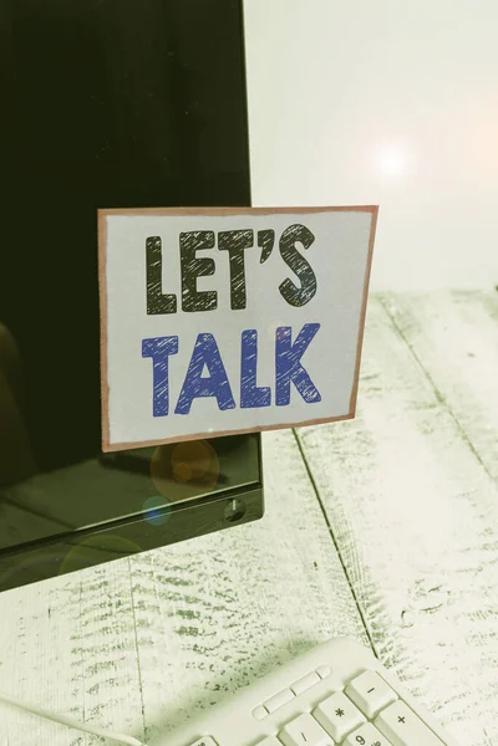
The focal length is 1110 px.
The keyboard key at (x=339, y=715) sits 37.8 centimeters from the camera.
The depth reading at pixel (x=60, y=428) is 39.2 centimeters.
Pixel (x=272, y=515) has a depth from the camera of 48.3 centimeters.
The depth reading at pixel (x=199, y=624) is 43.1 centimeters.
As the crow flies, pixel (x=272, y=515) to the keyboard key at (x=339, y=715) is 12.0 centimeters.
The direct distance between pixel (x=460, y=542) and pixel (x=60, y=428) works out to 18.4 centimeters.
